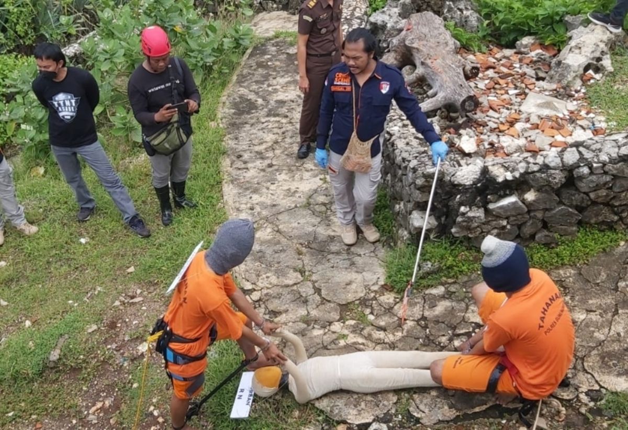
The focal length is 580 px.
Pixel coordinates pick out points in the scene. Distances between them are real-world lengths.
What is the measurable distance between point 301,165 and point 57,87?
7.53 ft

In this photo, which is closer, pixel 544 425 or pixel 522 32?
pixel 544 425

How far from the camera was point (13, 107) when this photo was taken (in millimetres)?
6426

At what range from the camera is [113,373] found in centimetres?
384

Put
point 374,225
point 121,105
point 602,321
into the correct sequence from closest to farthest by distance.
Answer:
point 602,321 < point 374,225 < point 121,105

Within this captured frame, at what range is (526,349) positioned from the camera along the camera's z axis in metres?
2.97

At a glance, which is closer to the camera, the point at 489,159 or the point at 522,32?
the point at 489,159

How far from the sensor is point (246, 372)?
137 inches

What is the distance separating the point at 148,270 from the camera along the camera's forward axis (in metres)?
4.62

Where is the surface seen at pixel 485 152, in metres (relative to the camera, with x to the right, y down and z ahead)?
(1.35, -0.49, 4.54)

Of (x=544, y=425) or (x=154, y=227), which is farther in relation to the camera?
(x=154, y=227)

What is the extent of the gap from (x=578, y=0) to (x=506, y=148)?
2.54 metres

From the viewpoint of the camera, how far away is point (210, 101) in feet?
22.8

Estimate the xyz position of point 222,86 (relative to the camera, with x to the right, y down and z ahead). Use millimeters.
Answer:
(-1170, -1637, 7359)

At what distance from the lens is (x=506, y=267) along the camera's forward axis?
9.19ft

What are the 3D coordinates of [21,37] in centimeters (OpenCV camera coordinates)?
(-488, -297, 965)

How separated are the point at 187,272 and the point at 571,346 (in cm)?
203

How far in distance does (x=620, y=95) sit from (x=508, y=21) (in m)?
1.61

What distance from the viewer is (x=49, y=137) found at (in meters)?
4.77

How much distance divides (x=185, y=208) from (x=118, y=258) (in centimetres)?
74

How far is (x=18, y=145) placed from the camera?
7578 mm

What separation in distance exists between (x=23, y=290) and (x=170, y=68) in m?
2.13

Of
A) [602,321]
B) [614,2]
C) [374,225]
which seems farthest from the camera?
[614,2]
